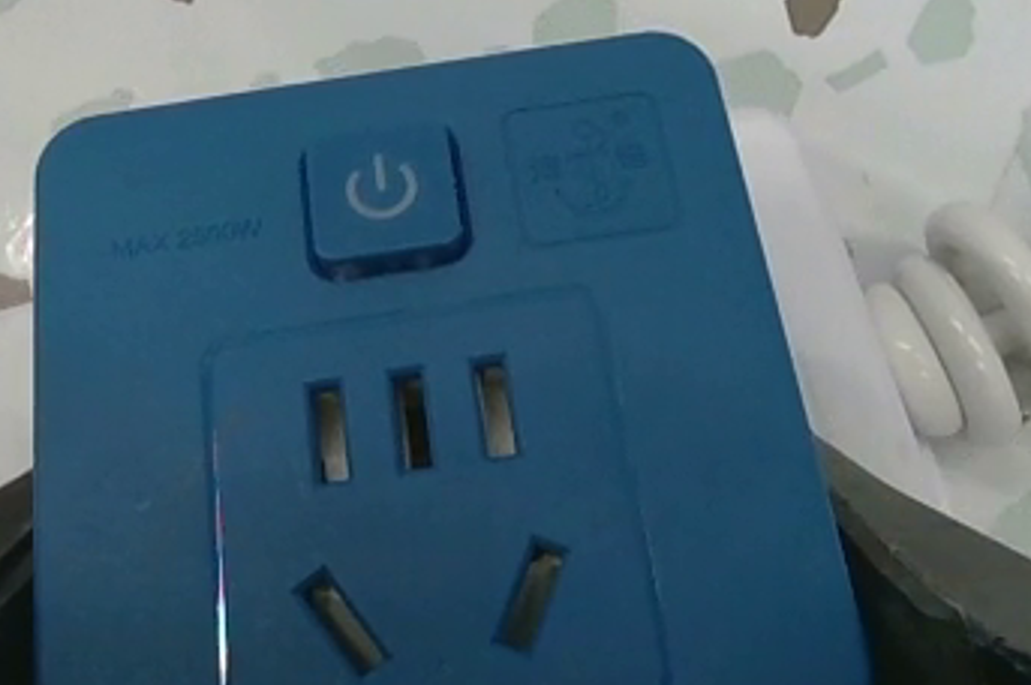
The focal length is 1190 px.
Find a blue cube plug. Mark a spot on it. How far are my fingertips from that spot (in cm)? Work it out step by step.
Where the fingertips would meet: at (454, 422), depth: about 14.9 cm
Blue cube plug: at (431, 509), depth: about 8.9 cm
Forward = object depth - fingertip depth = 8.9 - 14.9 = -6.0 cm
Right of the fingertips: about -0.1 cm
Down from the fingertips: about -0.1 cm
Total distance = sqrt(forward^2 + right^2 + down^2) = sqrt((-6.0)^2 + (-0.1)^2 + (-0.1)^2) = 6.0 cm
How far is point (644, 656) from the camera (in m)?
0.09
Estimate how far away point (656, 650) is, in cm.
8.5
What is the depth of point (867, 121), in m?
0.19
